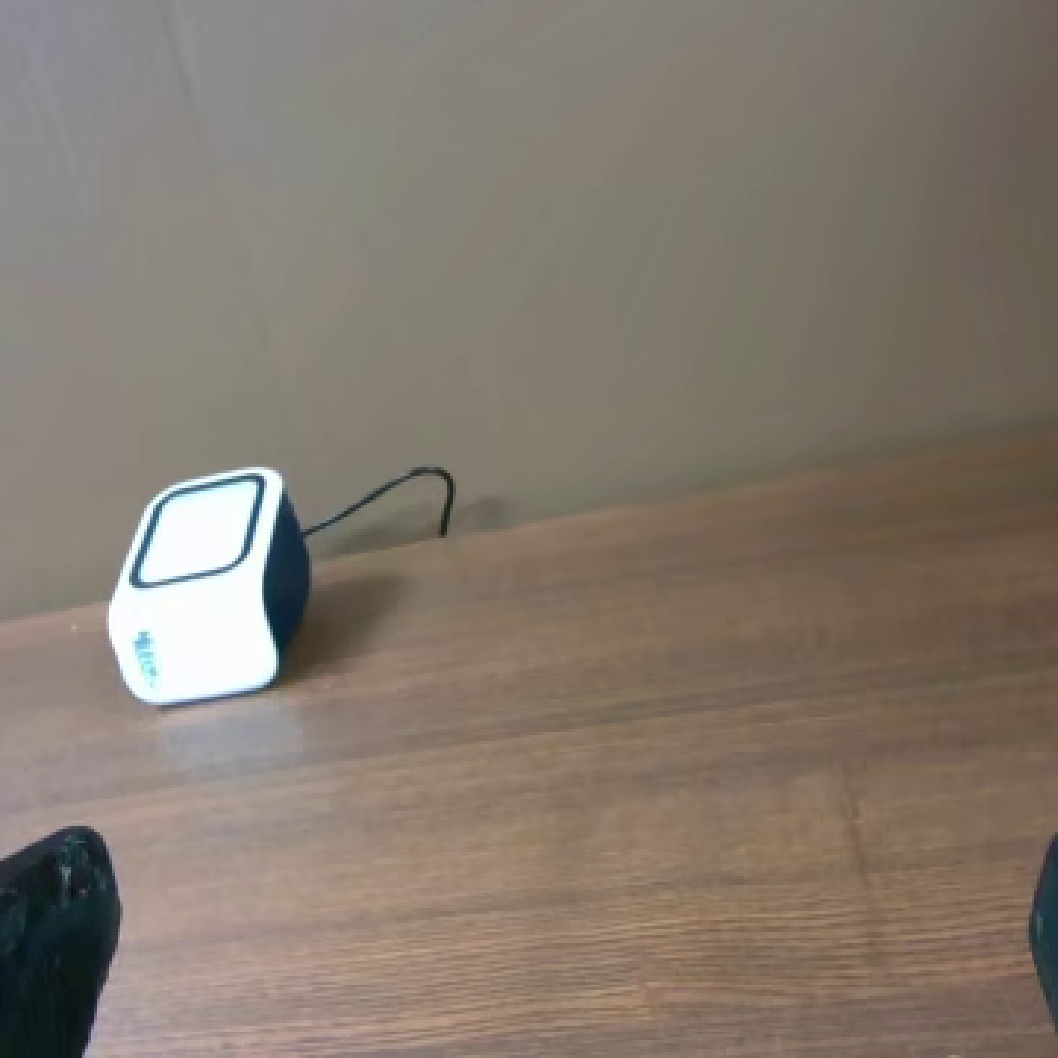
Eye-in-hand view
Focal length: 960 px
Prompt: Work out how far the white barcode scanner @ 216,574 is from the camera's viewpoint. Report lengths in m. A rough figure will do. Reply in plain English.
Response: The estimated depth of the white barcode scanner @ 216,574 from the camera is 0.51 meters.

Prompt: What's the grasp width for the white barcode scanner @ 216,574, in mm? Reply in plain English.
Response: To grasp the white barcode scanner @ 216,574, the gripper must open about 107 millimeters.

